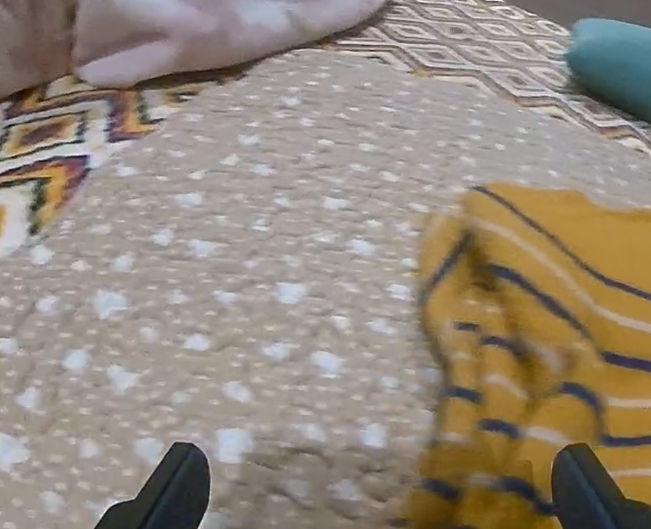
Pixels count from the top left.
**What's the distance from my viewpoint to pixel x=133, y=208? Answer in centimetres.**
It's roughly 30.2cm from the lens.

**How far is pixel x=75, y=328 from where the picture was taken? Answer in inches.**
9.0in.

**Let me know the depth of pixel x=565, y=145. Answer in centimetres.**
Approximately 52.7cm.

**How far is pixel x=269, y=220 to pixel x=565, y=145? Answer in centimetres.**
approx 38.0cm

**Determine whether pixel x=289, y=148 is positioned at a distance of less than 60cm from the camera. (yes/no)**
Yes.

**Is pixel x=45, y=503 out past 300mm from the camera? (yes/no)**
No.

